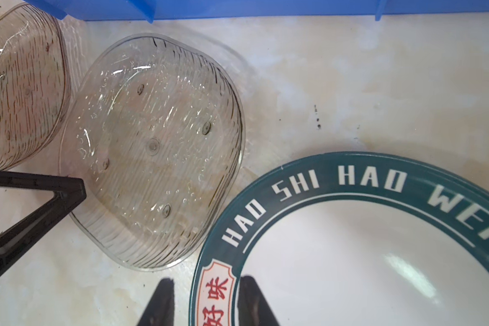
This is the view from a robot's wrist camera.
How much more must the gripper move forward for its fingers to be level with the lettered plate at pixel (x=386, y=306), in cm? 2.9
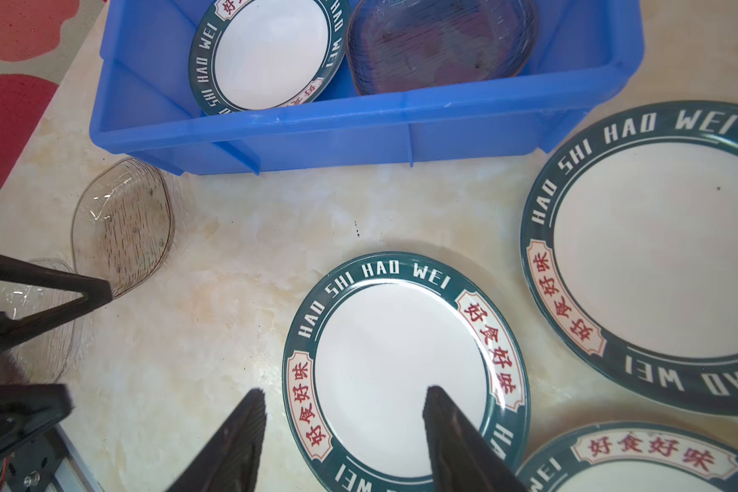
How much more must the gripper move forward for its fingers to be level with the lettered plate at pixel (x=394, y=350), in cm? 10.5
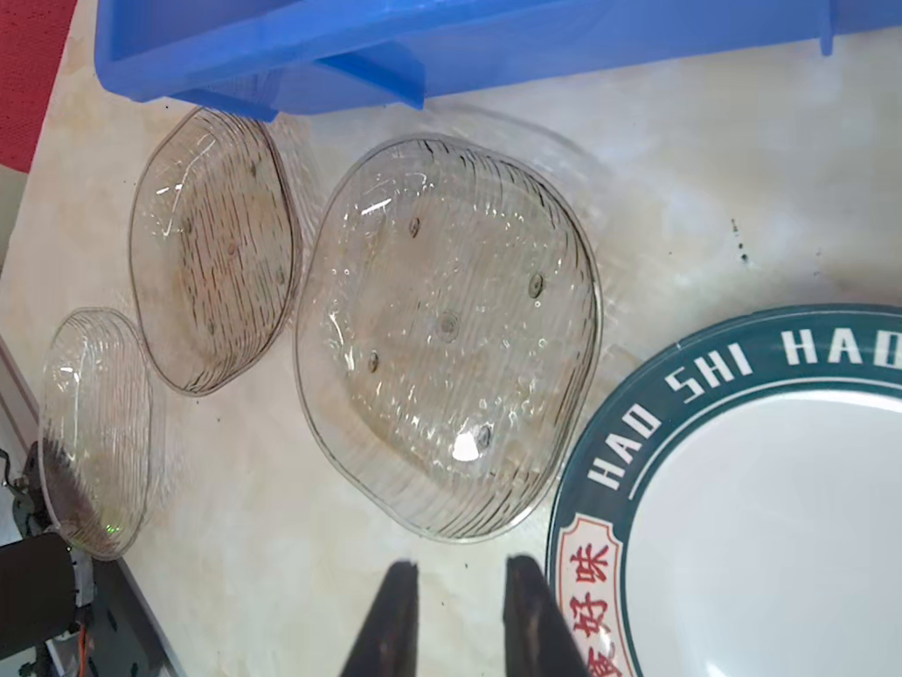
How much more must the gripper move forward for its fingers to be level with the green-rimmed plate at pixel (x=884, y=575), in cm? 4.8
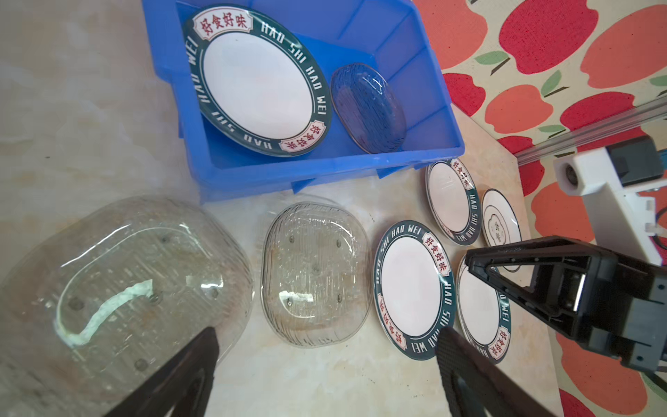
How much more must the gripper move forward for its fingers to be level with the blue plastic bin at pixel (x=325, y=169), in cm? 12.9
